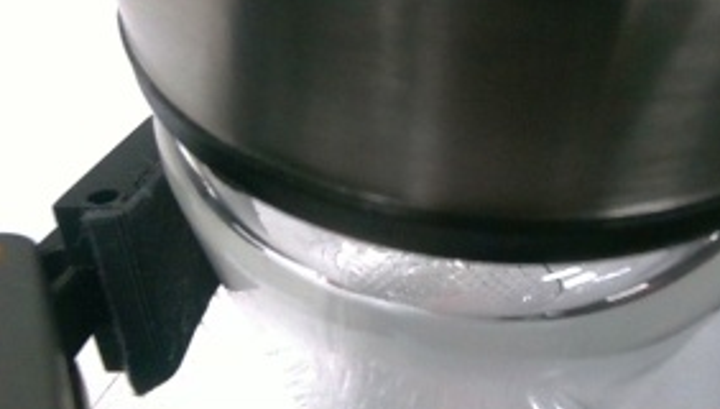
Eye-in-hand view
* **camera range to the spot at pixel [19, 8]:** 11 inches
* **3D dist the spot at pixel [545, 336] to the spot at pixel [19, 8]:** 11 inches
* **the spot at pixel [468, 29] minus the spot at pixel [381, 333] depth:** -1 inch
